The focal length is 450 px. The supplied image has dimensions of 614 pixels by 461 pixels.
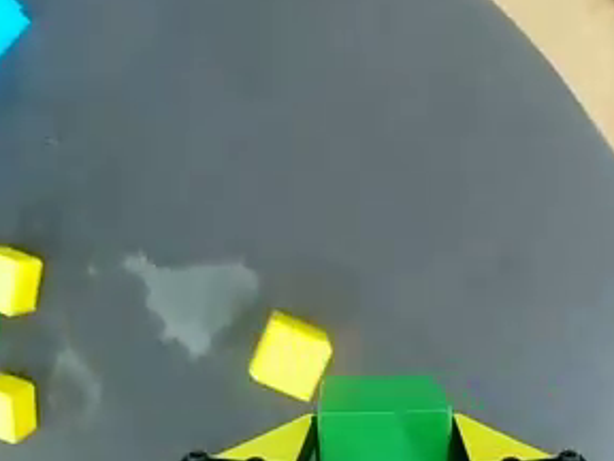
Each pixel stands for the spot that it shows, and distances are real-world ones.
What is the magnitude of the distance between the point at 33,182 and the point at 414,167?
229 millimetres

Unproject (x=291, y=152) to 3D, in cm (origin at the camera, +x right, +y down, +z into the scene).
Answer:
(-0.9, -4.1, 23.9)

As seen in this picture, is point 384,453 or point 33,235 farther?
point 33,235

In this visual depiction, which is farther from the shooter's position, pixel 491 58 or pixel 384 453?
pixel 491 58

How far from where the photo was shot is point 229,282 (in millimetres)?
236

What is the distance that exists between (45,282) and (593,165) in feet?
1.119

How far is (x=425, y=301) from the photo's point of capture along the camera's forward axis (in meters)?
0.234

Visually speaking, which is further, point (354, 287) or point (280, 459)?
point (354, 287)

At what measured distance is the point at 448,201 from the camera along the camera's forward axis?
236 mm

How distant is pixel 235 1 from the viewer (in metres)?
0.245

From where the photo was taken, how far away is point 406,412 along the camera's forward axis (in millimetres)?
93

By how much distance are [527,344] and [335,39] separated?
20.9 centimetres

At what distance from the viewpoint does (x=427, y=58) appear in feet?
0.791

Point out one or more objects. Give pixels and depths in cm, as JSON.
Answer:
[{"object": "held green cube", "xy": [380, 427], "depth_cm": 9.3}]

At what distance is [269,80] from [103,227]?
123 millimetres

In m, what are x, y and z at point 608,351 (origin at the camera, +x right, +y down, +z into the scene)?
(0.187, 0.076, 0.230)

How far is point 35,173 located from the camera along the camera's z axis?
24.2 cm

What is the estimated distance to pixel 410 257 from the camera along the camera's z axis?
9.26 inches
